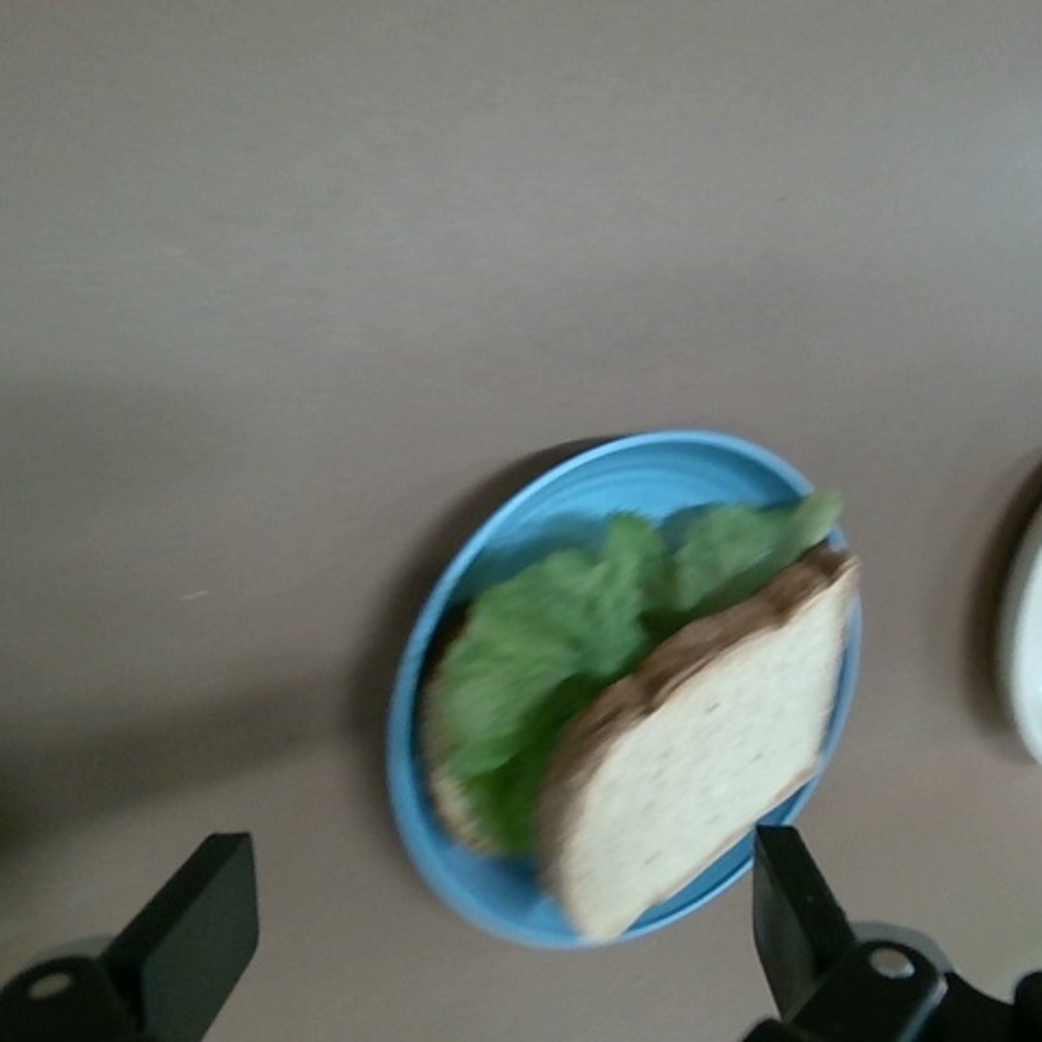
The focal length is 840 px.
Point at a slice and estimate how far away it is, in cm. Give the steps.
Position in the image: (702, 739)
Opposite edges: (544, 874), (848, 615)
Size in the image = √((848 - 544)² + (874 - 615)²) = 399 px
Actual size ≈ 13.9 cm
Depth = focal length × actual size / size in the image = 840 × 13.9 / 399 = 29.3 cm
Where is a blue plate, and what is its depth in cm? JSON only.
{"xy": [654, 476], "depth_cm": 30.9}
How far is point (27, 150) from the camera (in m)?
0.21
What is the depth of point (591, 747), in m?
0.25
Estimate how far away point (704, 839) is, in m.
0.29
